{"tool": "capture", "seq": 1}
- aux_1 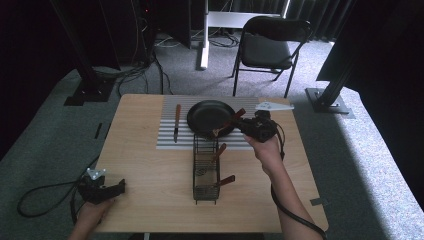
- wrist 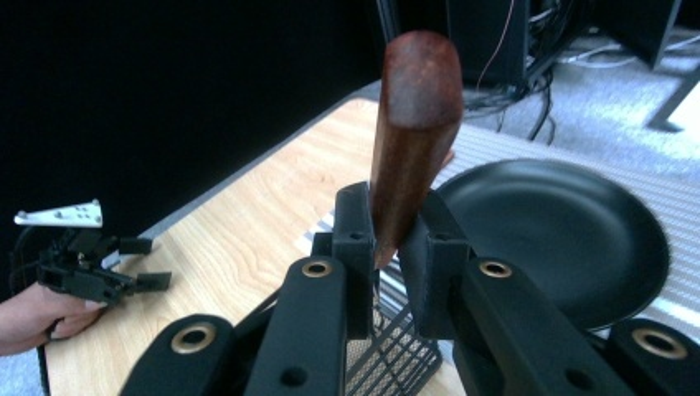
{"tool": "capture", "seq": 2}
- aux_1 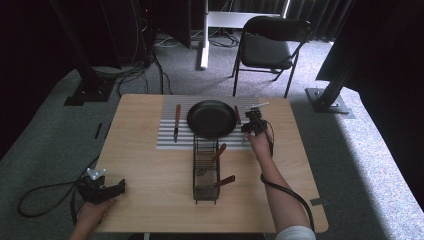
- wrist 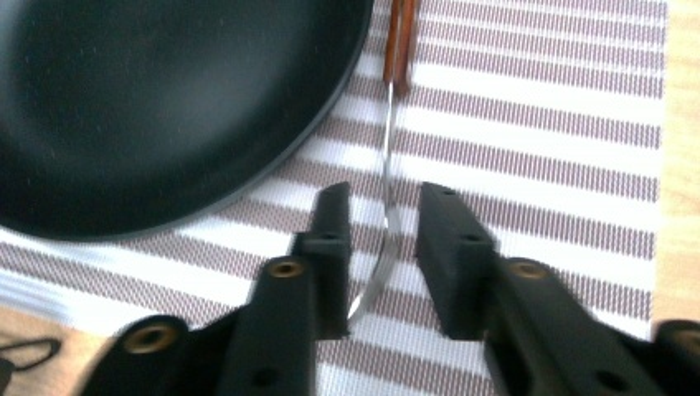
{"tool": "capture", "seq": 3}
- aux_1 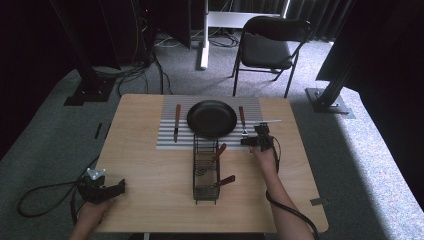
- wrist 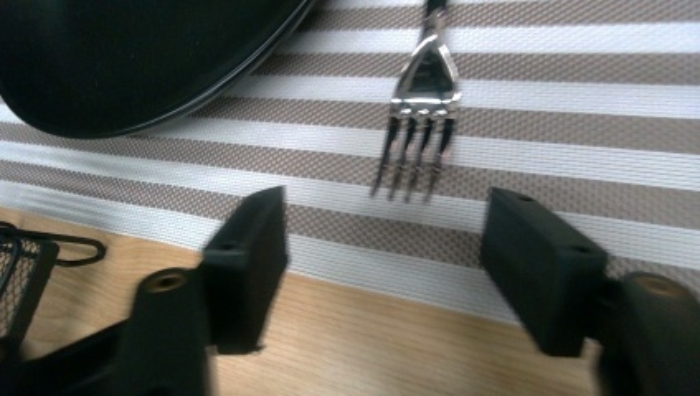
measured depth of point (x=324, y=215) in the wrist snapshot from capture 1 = 471 mm.
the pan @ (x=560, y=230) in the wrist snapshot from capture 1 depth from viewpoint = 350 mm.
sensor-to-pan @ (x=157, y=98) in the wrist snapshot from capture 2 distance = 167 mm.
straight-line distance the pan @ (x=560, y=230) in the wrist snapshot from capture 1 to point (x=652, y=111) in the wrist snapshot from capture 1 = 1315 mm.
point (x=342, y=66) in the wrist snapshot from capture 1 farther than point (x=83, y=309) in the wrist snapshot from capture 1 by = 773 mm.
